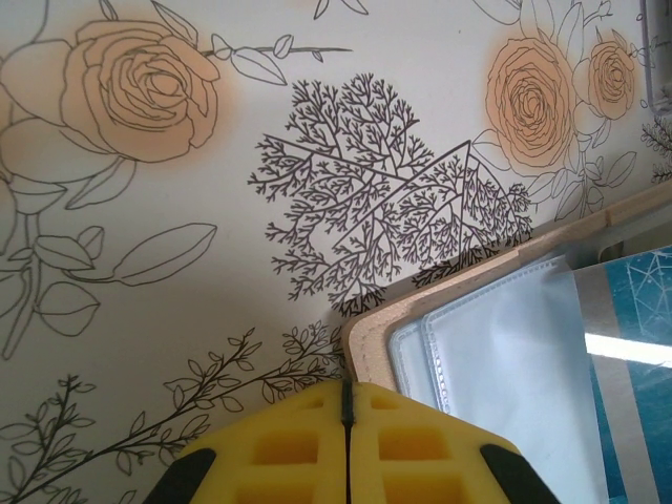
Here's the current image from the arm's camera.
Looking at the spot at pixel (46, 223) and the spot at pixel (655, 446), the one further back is the spot at pixel (655, 446).
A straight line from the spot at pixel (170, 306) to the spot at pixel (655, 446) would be 14.0cm long.
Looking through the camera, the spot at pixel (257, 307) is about 8.7cm away.
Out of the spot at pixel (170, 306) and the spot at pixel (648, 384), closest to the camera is the spot at pixel (170, 306).
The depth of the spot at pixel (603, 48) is 13.6cm.
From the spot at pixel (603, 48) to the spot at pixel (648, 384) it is 10.8cm.
